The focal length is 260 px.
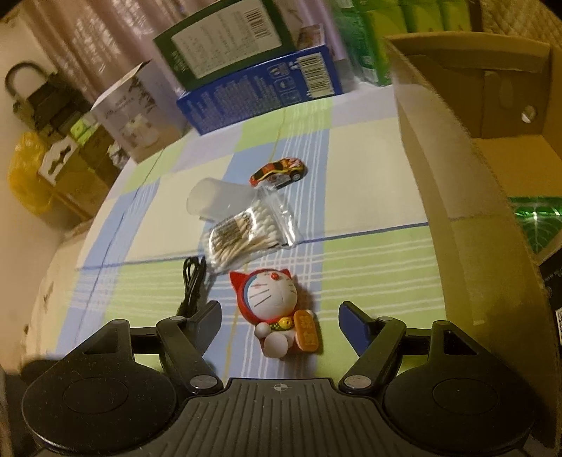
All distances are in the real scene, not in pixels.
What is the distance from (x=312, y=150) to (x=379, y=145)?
0.082m

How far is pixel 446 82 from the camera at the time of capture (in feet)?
0.587

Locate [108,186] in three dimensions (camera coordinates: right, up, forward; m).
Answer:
(-0.781, 0.259, 0.993)

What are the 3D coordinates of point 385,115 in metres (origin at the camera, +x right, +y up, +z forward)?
(0.140, 0.170, 0.299)

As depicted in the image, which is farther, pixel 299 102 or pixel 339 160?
pixel 299 102

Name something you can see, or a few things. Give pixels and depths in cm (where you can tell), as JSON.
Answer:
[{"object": "white box", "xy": [137, 113], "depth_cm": 42.5}, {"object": "yellow bag", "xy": [26, 176]}, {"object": "checked cloth", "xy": [369, 169], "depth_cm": 25.9}, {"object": "dark green box", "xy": [225, 42], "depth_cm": 30.4}, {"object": "blue printed box", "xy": [260, 91], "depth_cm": 37.6}, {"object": "cat toy", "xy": [279, 311], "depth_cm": 17.4}]

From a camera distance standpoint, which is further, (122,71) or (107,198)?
(122,71)

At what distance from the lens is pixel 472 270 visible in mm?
93

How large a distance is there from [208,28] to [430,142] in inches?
14.11

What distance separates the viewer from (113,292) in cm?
31.6

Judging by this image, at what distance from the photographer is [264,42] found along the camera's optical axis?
0.991 ft

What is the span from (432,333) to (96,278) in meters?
0.452

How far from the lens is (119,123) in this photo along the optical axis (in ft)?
1.418

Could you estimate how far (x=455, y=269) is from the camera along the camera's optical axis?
4.82 inches

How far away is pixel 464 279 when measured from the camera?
10.6 centimetres

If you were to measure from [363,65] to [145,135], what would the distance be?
44.3 centimetres

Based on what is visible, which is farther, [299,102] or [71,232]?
[71,232]

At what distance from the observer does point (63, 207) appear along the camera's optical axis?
111.7 cm
